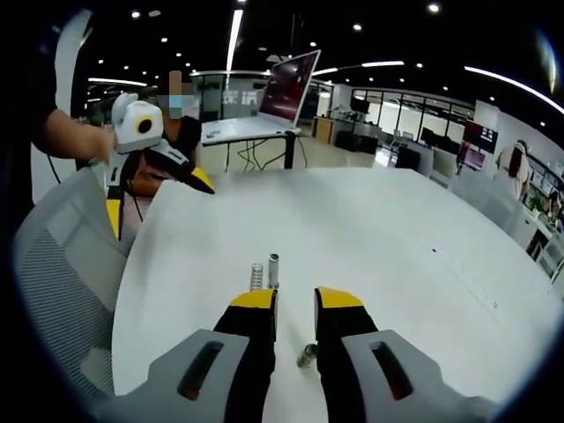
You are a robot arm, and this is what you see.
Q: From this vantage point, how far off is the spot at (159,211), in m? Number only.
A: 0.357
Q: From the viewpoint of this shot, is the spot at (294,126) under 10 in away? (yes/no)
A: no
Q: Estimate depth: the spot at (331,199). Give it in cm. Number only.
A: 47.9
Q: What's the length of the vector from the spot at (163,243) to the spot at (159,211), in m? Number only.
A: 0.123
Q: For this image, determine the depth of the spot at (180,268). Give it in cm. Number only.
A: 23.9
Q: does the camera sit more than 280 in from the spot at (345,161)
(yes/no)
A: no
